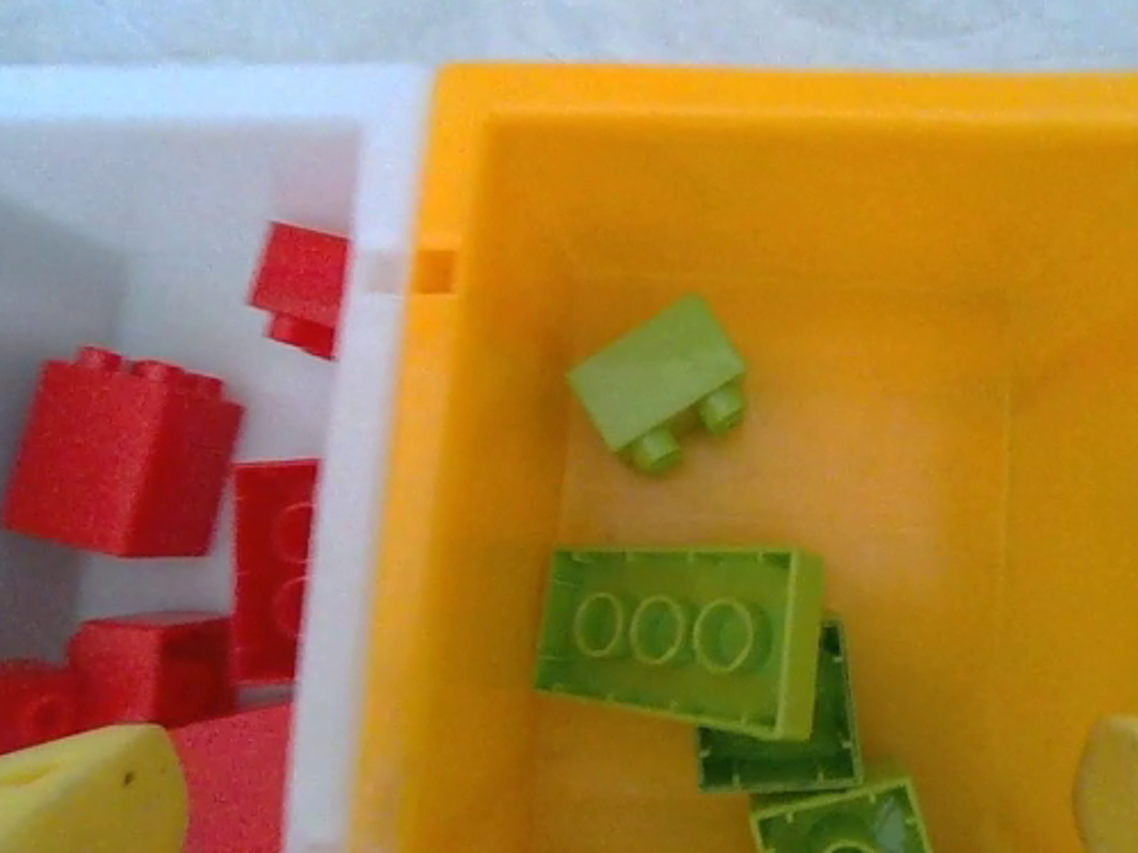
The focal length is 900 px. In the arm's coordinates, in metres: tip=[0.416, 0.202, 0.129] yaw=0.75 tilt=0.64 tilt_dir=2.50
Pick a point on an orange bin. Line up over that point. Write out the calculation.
Orange bin: at (806, 181)
Going straight down, the gripper lands at: (677, 687)
Error right in the image ≈ 0.025 m
Error up in the image ≈ 0.083 m
Image right, in the arm's axes = (cos(yaw), sin(yaw)) = (cos(0.75), sin(0.75)) = (0.732, 0.682)
Image up, in the arm's axes = (-sin(yaw), cos(yaw)) = (-0.682, 0.732)
Move = error right × image right + error up × image up = 0.025 × (0.732, 0.682) + 0.083 × (-0.682, 0.732) = (-0.038, 0.078) m
New position = tip + move = (0.416, 0.202) + (-0.038, 0.078) = (0.378, 0.280) m
Distance to move = √((-0.038)² + 0.078²) = 0.087 m
Lined up to begin with (within 0.02 m)? 0.087 ≥ 0.02, so no
